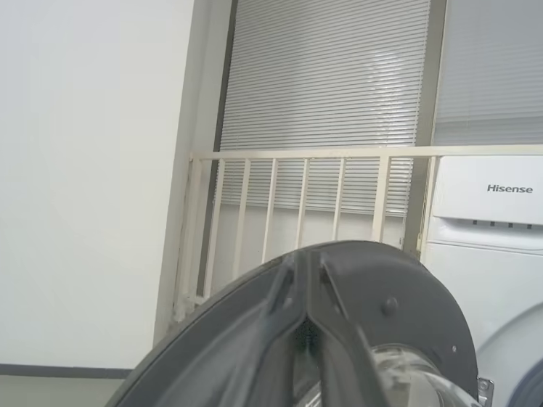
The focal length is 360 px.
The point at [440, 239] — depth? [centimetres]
About 51.6cm
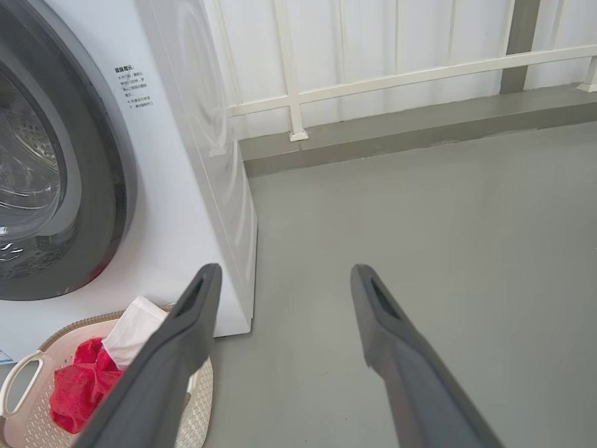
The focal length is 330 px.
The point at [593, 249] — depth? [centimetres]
About 76.6cm
